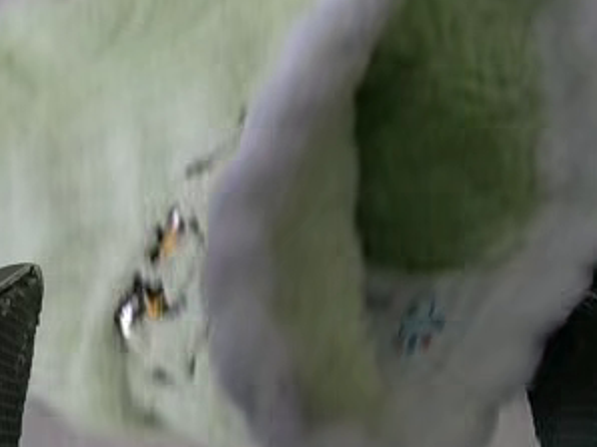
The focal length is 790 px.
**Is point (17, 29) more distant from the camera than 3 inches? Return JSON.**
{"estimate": true}

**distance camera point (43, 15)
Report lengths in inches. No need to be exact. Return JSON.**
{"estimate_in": 8}

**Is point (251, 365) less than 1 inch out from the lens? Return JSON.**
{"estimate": false}

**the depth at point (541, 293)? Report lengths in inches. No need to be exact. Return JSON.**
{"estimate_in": 3}

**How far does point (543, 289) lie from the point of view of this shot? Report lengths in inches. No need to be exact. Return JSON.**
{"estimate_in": 3}

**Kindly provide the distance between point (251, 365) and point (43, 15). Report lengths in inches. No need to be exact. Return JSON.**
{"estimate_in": 6}

